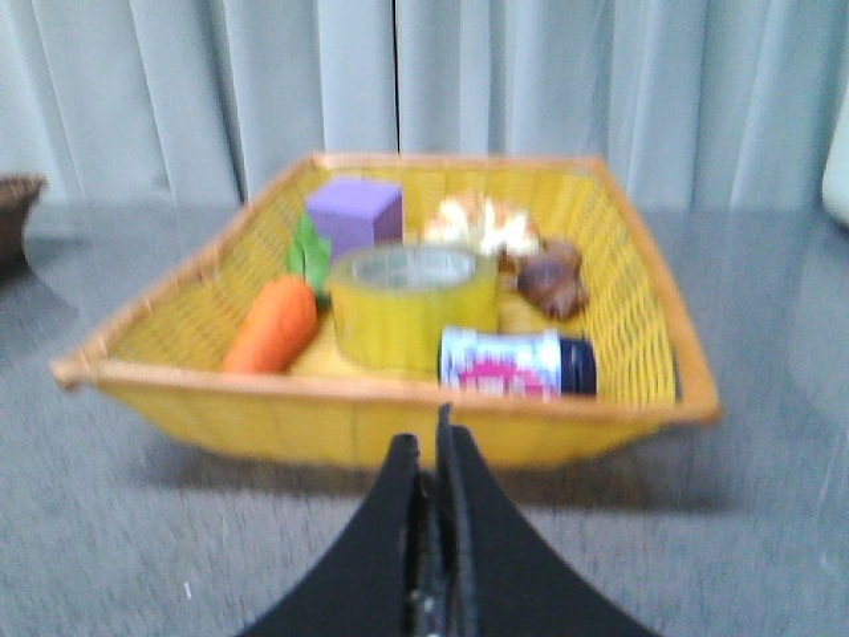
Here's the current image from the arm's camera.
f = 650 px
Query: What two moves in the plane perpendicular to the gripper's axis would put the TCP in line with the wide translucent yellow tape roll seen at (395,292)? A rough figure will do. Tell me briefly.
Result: It's 2 cm left and 6 cm down.
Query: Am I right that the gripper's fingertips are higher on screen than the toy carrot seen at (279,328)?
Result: No.
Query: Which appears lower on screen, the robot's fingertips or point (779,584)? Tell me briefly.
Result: Point (779,584) is lower in the frame.
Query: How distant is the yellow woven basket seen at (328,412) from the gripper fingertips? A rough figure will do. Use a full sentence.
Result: Measured at the fingertips, my distance to the yellow woven basket seen at (328,412) is 17 cm.
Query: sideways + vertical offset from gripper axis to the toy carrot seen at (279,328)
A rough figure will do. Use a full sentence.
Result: It's 9 cm left and 9 cm down in the gripper's frame.
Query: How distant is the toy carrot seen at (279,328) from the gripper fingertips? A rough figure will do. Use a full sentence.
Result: Measured at the fingertips, my distance to the toy carrot seen at (279,328) is 30 cm.
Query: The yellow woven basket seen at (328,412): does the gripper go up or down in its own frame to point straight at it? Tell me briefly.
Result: The gripper should go down.
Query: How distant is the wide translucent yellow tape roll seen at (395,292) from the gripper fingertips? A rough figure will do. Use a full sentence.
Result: Measured at the fingertips, my distance to the wide translucent yellow tape roll seen at (395,292) is 28 cm.
